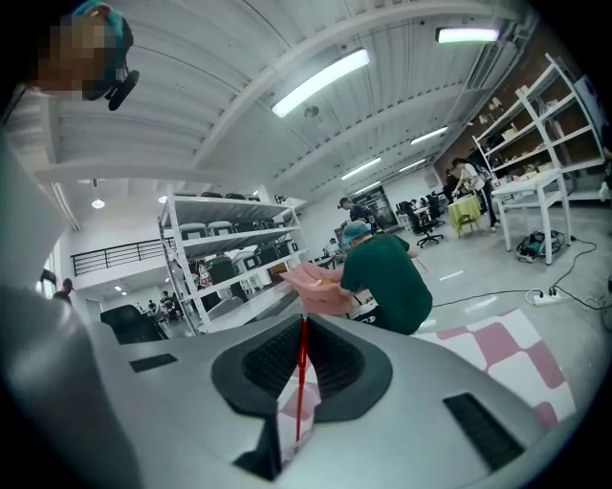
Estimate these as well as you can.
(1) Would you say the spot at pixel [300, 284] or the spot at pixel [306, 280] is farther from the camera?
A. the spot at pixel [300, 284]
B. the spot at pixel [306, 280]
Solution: B
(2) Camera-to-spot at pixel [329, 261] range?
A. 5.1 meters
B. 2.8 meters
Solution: B
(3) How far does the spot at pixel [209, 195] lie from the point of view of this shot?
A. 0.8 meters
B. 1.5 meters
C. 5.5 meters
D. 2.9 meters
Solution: B
